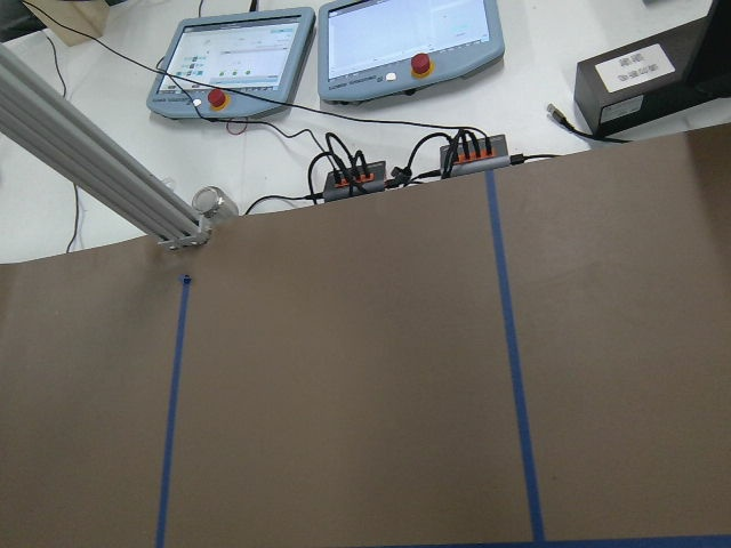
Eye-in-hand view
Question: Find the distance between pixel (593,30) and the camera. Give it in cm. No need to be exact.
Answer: 78

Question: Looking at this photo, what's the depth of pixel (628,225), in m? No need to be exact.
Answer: 0.55

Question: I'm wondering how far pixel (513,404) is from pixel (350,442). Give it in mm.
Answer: 172

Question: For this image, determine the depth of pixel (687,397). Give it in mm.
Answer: 479

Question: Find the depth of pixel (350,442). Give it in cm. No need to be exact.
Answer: 55

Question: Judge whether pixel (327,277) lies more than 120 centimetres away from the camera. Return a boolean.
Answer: false

